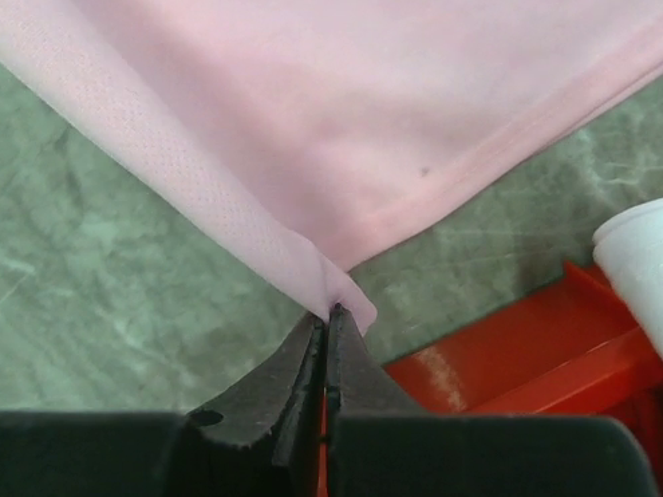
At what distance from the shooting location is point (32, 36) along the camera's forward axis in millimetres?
142

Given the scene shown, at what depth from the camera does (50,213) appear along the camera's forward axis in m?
0.19

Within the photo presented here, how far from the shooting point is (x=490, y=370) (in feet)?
0.63

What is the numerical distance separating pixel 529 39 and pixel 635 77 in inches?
1.98

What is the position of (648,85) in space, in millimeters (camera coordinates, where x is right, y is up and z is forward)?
(128, 66, 208)

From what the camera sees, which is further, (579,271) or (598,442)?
(579,271)

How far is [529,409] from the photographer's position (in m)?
0.16

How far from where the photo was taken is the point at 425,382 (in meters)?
0.20

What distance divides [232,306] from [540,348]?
0.12m

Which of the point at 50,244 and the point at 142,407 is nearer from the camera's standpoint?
the point at 50,244

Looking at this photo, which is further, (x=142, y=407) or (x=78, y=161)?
(x=142, y=407)

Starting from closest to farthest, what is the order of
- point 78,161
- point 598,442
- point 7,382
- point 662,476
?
point 598,442 < point 662,476 < point 78,161 < point 7,382

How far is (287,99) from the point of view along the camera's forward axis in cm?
18.4

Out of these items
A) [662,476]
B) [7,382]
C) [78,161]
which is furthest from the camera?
[7,382]

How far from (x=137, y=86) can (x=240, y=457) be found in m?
0.13

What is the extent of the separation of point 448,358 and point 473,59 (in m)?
0.12

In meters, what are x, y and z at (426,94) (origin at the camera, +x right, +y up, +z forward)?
(0.035, 0.057, 0.193)

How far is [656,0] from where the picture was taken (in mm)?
196

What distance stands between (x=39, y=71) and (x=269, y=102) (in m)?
0.07

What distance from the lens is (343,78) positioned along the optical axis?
0.18m

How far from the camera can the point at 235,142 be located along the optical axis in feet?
0.61

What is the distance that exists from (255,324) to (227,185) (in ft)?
0.26

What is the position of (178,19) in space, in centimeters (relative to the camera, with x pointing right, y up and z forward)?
(-4.9, 7.3, 17.0)
